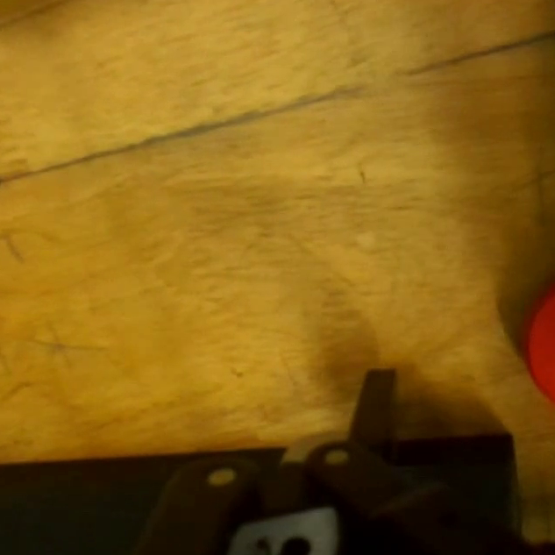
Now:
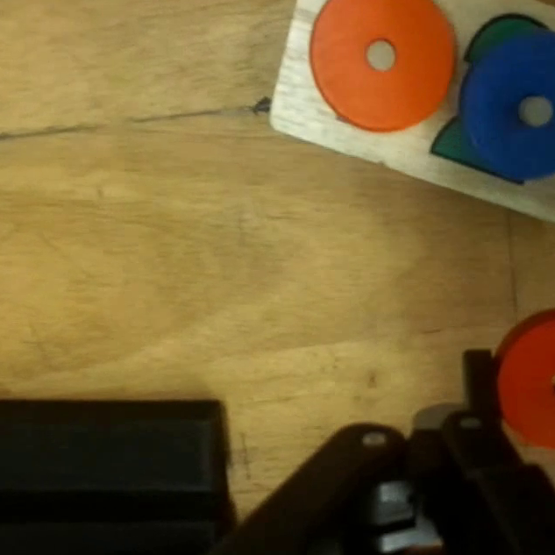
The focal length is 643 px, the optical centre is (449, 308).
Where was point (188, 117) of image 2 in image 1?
[473, 59]
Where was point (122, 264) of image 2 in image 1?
[390, 264]
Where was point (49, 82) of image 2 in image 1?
[301, 38]
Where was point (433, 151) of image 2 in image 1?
out of view
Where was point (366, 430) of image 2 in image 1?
on the gripper
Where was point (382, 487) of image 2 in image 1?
on the gripper
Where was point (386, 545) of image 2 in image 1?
on the gripper
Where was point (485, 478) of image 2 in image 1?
on the gripper
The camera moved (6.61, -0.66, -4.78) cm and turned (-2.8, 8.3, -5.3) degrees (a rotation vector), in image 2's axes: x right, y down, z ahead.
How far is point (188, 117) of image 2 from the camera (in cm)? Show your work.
Match in image 1: (473, 59)
Lens distortion: small
Corrected for the turn = (473, 59) rotated by (2.8, -8.3, 5.3) degrees = (404, 20)
Parallax in x = 404 − 188 = 216 px
Pixels from centre = 404 − 449 = -45 px
Depth = (focal length × move right − pixels from centre × move ahead) / parallax = (643 × 6.61 − (-45) × (-4.78)) / 216 = (4250.23 − 215.1) / 216 = 4035.13 / 216 = 18.7 cm
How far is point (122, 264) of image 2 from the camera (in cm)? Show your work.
Match in image 1: (390, 264)
Lens distortion: small
Corrected for the turn = (390, 264) rotated by (2.8, -8.3, 5.3) degrees = (300, 221)
Parallax in x = 300 − 122 = 178 px
Pixels from centre = 300 − 449 = -149 px
Depth = (focal length × move right − pixels from centre × move ahead) / parallax = (643 × 6.61 − (-149) × (-4.78)) / 178 = (4250.23 − 712.22) / 178 = 3538.01 / 178 = 19.9 cm
